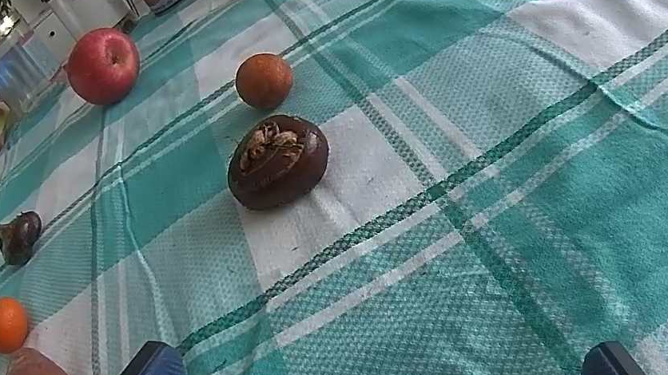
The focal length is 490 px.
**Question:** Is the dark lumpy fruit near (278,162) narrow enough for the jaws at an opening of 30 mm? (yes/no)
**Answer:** no

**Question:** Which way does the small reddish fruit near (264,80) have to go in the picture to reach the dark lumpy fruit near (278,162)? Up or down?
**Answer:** down

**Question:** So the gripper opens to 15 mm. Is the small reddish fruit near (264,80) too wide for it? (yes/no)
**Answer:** yes

